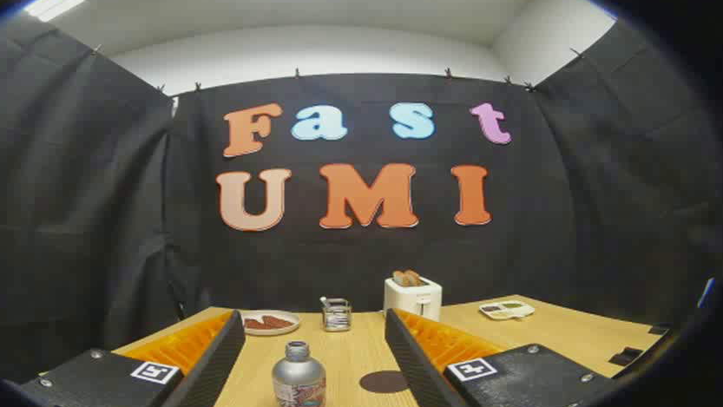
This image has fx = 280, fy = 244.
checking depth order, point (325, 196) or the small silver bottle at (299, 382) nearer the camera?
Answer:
That's the small silver bottle at (299, 382).
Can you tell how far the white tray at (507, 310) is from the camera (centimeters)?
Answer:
Depth: 83.5 cm.
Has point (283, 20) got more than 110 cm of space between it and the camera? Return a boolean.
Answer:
true
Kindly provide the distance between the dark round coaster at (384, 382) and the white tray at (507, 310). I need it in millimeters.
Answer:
It comes to 596 mm.
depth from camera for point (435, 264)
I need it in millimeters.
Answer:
About 1047 mm.
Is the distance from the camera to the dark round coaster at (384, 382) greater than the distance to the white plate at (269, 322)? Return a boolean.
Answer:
false
